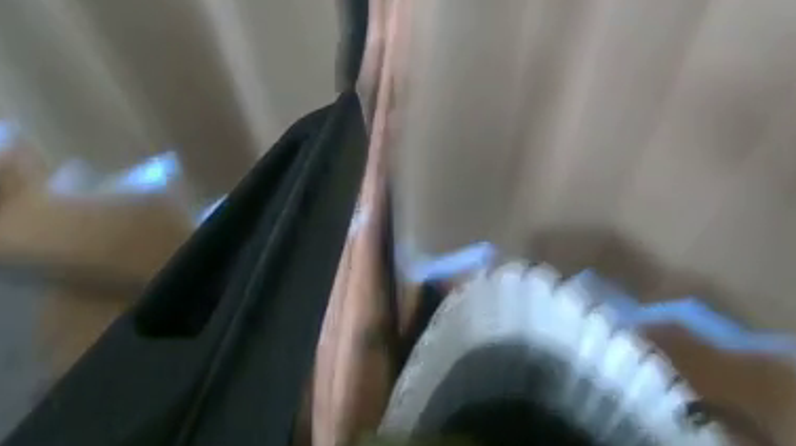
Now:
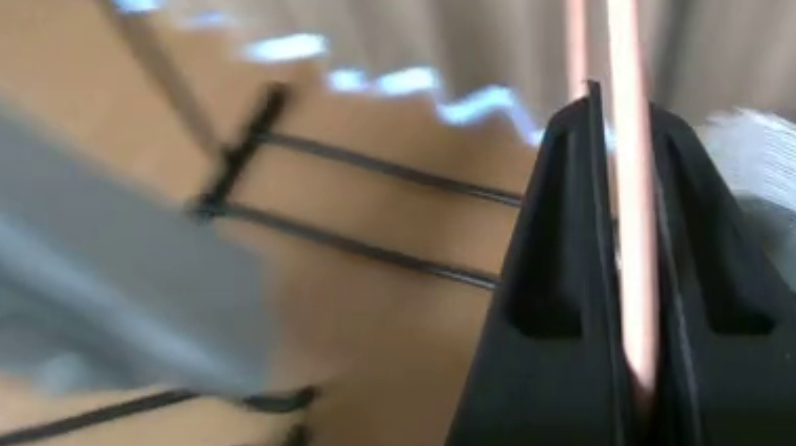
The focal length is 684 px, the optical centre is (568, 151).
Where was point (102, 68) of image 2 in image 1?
out of view
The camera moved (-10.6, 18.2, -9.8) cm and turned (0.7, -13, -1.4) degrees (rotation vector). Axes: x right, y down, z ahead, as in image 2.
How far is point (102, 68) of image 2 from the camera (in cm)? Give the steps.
In image 1: out of view, so can't triangulate
Depth ≈ 129.1 cm
